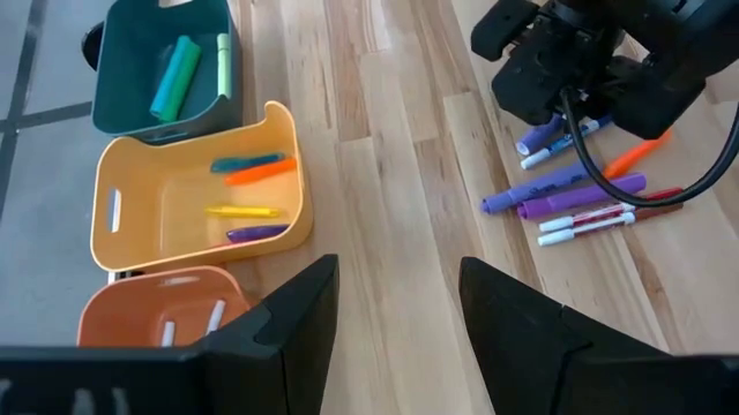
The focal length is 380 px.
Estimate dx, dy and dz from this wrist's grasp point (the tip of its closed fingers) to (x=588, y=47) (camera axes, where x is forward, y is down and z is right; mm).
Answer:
(157, -137, 145)

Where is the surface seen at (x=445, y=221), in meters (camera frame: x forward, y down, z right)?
(0.385, 0.011, 0.075)

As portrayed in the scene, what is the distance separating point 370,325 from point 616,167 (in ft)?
0.945

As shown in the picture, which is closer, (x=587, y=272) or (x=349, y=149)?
(x=587, y=272)

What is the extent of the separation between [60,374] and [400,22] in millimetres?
519

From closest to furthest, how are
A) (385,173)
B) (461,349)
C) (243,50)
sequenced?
1. (461,349)
2. (385,173)
3. (243,50)

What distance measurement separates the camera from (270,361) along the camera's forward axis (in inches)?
2.05

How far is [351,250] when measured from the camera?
0.388m

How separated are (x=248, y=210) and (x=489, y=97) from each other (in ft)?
0.975

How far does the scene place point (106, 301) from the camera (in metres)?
0.330

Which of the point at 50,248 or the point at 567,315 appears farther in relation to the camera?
the point at 50,248

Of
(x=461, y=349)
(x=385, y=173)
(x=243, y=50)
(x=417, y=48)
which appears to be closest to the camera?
(x=461, y=349)

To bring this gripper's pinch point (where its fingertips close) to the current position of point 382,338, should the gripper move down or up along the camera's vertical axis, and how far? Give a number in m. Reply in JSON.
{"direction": "down", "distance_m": 0.102}

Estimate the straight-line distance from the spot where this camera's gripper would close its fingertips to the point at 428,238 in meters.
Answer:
0.276

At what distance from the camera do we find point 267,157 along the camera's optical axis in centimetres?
42.8

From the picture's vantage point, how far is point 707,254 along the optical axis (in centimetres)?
33.9

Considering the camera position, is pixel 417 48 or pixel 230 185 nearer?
pixel 230 185

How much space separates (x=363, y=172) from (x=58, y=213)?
1633mm

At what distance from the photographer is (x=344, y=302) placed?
372 millimetres

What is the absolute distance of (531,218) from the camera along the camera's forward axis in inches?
14.64

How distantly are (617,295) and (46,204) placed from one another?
1934 millimetres

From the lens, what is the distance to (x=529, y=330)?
7.0cm

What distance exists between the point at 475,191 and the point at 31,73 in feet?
7.607

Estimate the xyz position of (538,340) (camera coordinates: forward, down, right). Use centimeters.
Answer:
(6.7, 2.3, 3.0)

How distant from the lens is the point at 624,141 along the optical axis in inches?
15.13

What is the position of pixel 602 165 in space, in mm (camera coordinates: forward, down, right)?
(379, -47, 235)

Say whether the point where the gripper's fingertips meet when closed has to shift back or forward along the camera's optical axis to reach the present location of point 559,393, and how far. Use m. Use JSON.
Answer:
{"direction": "back", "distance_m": 0.048}
